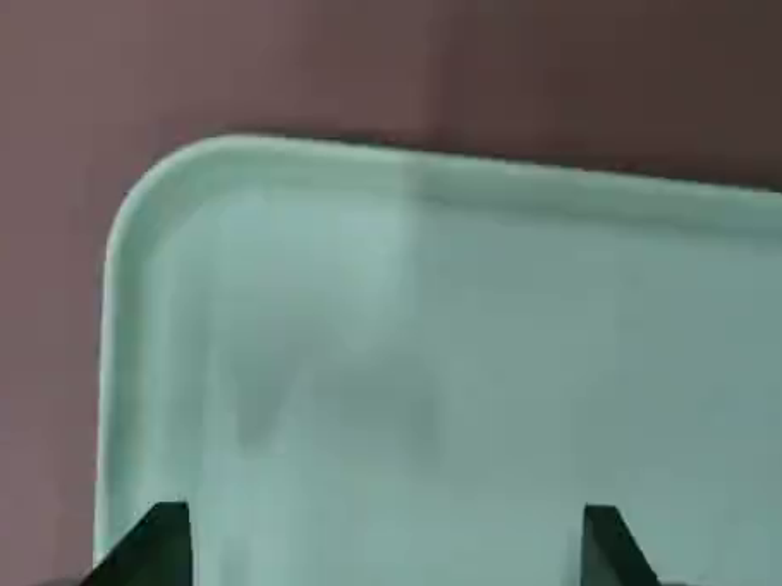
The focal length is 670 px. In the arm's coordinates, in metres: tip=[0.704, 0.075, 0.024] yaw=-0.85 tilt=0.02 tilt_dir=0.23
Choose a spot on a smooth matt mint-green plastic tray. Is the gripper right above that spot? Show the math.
Smooth matt mint-green plastic tray: at (385, 358)
Spot straight below the gripper: (396, 473)
Gap right in the picture ≈ -0.003 m
Gap up in the picture ≈ 0.032 m
Picture right, in the arm's axes = (cos(yaw), sin(yaw)) = (cos(-0.85), sin(-0.85)) = (0.660, -0.751)
Picture up, in the arm's axes = (-sin(yaw), cos(yaw)) = (0.751, 0.660)
Move = gap right · picture right + gap up · picture up = -0.003 · (0.660, -0.751) + 0.032 · (0.751, 0.660) = (0.022, 0.023) m
New position = tip + move = (0.704, 0.075) + (0.022, 0.023) = (0.726, 0.098) m
Distance to move = √(0.022² + 0.023²) = 0.032 m
Lined up (within 0.02 m)? 0.032 ≥ 0.02, so no
